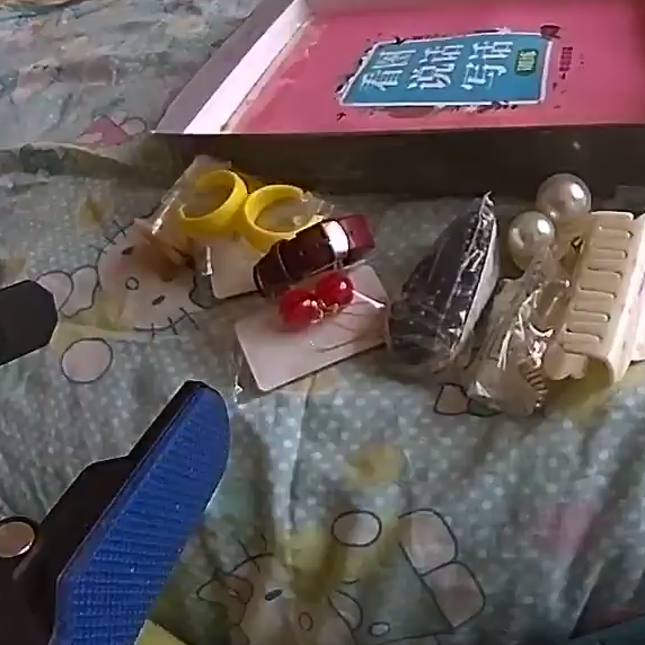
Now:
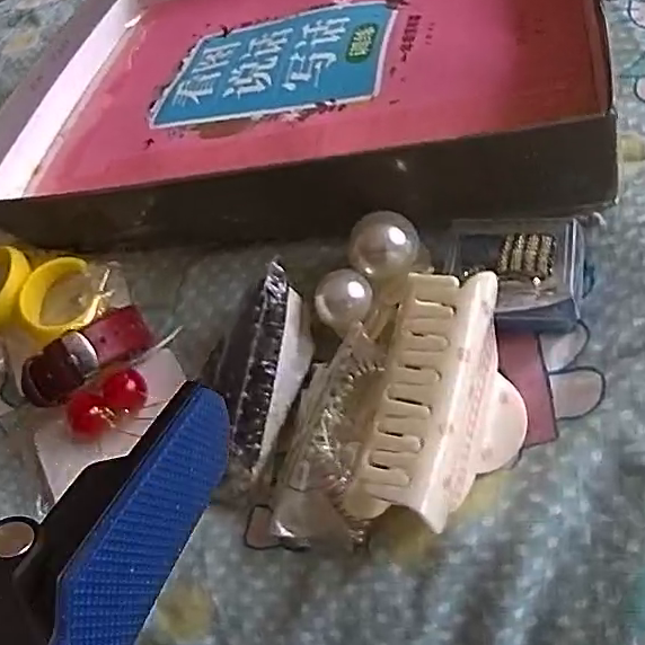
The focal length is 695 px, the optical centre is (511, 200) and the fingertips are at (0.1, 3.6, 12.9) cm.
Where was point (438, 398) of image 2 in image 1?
[620, 289]
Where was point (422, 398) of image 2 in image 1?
[608, 289]
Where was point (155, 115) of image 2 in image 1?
[343, 96]
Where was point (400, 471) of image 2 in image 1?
[592, 335]
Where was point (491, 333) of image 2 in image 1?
out of view
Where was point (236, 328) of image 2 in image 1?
[447, 245]
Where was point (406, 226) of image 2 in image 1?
[583, 185]
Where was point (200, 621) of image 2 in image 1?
[389, 472]
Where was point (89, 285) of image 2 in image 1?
[304, 209]
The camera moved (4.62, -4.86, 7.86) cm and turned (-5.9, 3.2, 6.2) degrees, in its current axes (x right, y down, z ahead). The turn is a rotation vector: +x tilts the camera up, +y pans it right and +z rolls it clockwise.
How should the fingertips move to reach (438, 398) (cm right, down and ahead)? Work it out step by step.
Same point in image 1: (620, 289)
Lens distortion: small
With the camera's turn undone = (620, 289) rotated by (5.9, -3.2, -6.2) degrees = (585, 207)
Parallax in y = 207 - 398 = -191 px
Pixels from centre = 207 - 200 = 7 px
Depth = (focal length * move down - pixels from centre * move ahead) / parallax = (695 * (-4.86) - 7 * 7.86) / (-191) = (-3377.7 - 55.02) / (-191) = -3432.72 / (-191) = 18.0 cm
Right of the camera ≈ -2.0 cm
Down from the camera ≈ 5.3 cm
From the fingertips = (right, down, depth) - fingertips = (-2.0, 5.3, 18.0) - (0.1, 3.6, 12.9) = (-2.1, 1.7, 5.1) cm
Between the fingers? no
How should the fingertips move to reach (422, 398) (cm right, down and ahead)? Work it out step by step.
Same point in image 1: (608, 289)
Lens distortion: small
With the camera's turn undone = (608, 289) rotated by (5.9, -3.2, -6.2) degrees = (573, 208)
Parallax in y = 208 - 398 = -190 px
Pixels from centre = 208 - 200 = 8 px
Depth = (focal length * move down - pixels from centre * move ahead) / parallax = (695 * (-4.86) - 8 * 7.86) / (-190) = (-3377.7 - 62.88) / (-190) = -3440.58 / (-190) = 18.1 cm
Right of the camera ≈ -2.4 cm
Down from the camera ≈ 5.3 cm
From the fingertips = (right, down, depth) - fingertips = (-2.4, 5.3, 18.1) - (0.1, 3.6, 12.9) = (-2.5, 1.7, 5.2) cm
Between the fingers? no
